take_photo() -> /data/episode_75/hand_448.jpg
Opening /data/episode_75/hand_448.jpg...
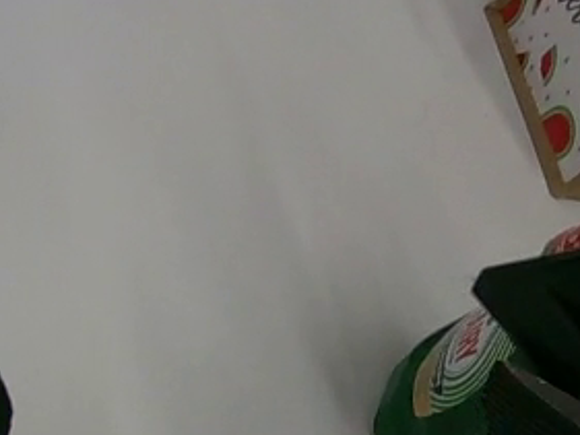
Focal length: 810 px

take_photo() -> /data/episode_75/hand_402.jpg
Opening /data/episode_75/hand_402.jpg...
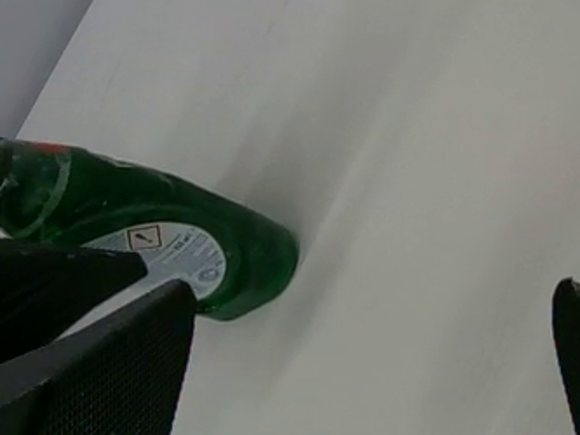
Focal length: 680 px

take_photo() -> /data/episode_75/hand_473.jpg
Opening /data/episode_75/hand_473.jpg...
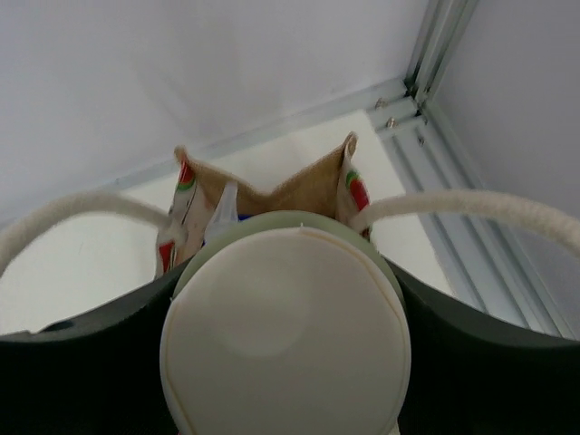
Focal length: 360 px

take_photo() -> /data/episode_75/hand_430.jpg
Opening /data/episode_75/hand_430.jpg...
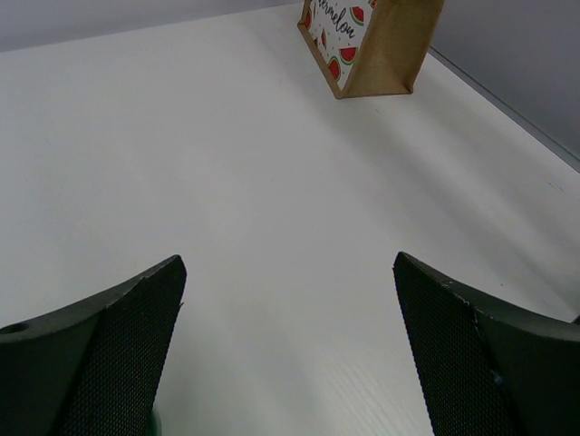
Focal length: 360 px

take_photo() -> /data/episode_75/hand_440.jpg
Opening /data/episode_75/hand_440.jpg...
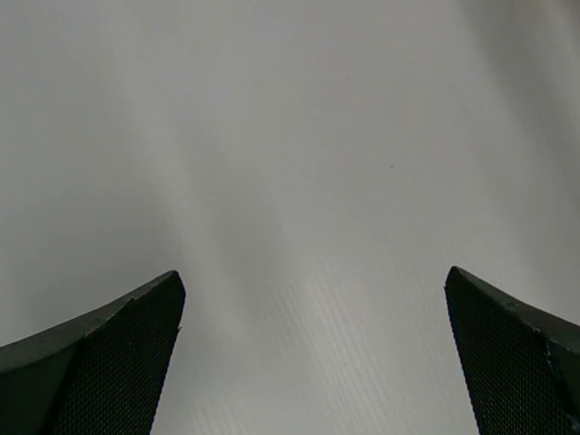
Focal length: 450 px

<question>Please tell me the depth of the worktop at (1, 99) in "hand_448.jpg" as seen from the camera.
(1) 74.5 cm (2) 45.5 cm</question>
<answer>(2) 45.5 cm</answer>
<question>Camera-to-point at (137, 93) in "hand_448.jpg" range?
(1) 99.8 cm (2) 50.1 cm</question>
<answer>(2) 50.1 cm</answer>
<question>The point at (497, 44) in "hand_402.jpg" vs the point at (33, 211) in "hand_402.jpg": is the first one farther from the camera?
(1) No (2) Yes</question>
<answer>(2) Yes</answer>
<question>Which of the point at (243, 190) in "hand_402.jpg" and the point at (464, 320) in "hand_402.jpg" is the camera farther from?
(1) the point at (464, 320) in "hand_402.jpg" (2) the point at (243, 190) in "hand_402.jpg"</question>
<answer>(2) the point at (243, 190) in "hand_402.jpg"</answer>
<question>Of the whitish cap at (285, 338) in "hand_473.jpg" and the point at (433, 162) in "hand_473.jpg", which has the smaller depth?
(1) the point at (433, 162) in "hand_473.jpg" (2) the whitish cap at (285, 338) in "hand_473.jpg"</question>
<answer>(2) the whitish cap at (285, 338) in "hand_473.jpg"</answer>
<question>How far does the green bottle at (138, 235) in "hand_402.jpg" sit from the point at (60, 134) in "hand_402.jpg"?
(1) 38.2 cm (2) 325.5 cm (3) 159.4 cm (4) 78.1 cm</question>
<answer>(1) 38.2 cm</answer>
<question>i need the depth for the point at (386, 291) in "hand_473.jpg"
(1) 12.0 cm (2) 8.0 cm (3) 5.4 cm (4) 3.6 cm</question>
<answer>(2) 8.0 cm</answer>
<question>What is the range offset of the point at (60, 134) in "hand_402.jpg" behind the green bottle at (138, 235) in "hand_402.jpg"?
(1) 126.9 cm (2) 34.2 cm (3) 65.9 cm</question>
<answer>(2) 34.2 cm</answer>
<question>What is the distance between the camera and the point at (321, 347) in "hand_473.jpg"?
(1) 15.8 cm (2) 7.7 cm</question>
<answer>(2) 7.7 cm</answer>
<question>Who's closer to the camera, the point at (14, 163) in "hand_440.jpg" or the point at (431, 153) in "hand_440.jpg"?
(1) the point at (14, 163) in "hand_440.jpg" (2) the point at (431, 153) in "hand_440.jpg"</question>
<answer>(1) the point at (14, 163) in "hand_440.jpg"</answer>
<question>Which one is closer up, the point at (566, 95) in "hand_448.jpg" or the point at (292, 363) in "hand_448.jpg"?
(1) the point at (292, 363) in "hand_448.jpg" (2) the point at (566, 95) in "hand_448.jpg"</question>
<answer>(1) the point at (292, 363) in "hand_448.jpg"</answer>
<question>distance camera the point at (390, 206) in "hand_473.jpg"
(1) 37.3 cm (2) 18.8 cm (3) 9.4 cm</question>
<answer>(2) 18.8 cm</answer>
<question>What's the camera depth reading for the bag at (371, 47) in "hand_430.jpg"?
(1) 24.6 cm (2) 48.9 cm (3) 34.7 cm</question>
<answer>(2) 48.9 cm</answer>
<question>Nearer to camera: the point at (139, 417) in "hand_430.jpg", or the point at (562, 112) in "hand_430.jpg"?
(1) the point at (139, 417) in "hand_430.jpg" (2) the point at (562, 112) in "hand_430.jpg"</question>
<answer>(1) the point at (139, 417) in "hand_430.jpg"</answer>
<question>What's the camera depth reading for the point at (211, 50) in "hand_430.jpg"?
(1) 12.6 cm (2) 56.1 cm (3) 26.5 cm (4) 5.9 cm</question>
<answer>(2) 56.1 cm</answer>
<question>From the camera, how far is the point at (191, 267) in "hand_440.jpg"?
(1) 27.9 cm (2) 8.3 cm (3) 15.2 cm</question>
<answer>(1) 27.9 cm</answer>
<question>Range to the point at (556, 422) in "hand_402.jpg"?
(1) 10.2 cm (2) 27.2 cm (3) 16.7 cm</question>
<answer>(2) 27.2 cm</answer>
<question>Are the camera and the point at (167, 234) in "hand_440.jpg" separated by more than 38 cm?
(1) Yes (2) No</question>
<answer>(2) No</answer>
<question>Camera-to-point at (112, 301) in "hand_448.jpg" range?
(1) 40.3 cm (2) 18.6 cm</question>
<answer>(1) 40.3 cm</answer>
